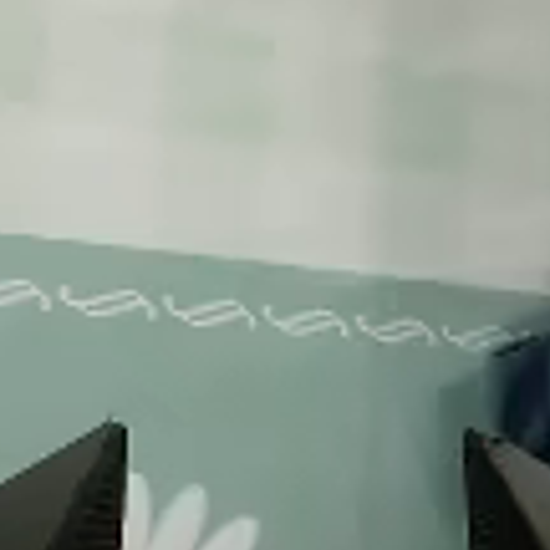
The spot at pixel (x=333, y=165) appears at a camera distance of 421 millimetres.
The image puts the spot at pixel (x=17, y=297) at a depth of 373 millimetres.
The scene depth at the spot at pixel (x=7, y=369) is 370 millimetres.
In this photo, of the spot at pixel (x=394, y=48) and the spot at pixel (x=38, y=430), the one closer to the camera is the spot at pixel (x=38, y=430).
The real-world distance between the spot at pixel (x=394, y=48) and the spot at pixel (x=333, y=165) is approximately 51 millimetres.
The 3D distance between the spot at pixel (x=7, y=369) and the spot at pixel (x=501, y=160) comes to 195 millimetres.
The spot at pixel (x=547, y=190) lies at roughly 456 millimetres from the camera.
